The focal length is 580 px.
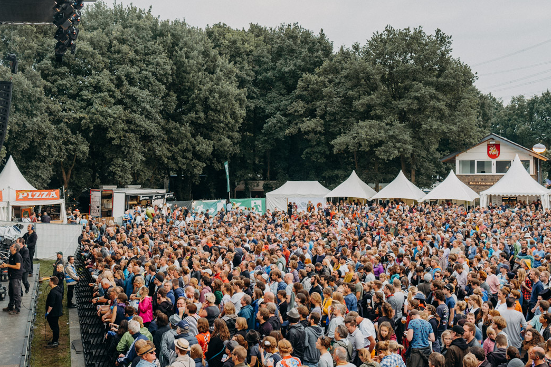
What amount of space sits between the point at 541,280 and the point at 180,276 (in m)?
6.19

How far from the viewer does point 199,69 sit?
37.2 meters

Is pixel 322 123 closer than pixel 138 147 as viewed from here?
No

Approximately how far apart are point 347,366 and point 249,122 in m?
39.0

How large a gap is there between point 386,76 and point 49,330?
32012 millimetres

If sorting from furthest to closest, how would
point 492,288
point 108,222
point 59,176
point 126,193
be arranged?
1. point 59,176
2. point 126,193
3. point 108,222
4. point 492,288

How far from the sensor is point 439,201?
3447cm

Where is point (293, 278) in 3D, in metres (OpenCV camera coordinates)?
(0.33, 1.71, 10.47)

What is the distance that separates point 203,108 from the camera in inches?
1463

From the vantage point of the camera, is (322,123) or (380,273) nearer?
(380,273)

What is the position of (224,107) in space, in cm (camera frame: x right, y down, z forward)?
(-332, -493, 3721)

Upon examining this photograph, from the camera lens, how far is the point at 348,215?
83.9ft

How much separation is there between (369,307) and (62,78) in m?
27.9

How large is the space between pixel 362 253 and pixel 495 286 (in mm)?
3782

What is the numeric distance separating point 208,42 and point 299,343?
3511cm

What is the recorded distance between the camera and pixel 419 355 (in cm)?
669

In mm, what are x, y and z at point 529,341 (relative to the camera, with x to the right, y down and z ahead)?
(2722, 1701, 6278)

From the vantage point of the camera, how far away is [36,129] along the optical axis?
2951 centimetres

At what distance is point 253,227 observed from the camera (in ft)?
64.8

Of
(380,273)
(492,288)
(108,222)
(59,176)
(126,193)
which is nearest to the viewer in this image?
(492,288)

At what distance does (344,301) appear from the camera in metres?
8.63

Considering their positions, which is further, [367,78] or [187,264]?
[367,78]

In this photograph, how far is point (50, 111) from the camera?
31.1m
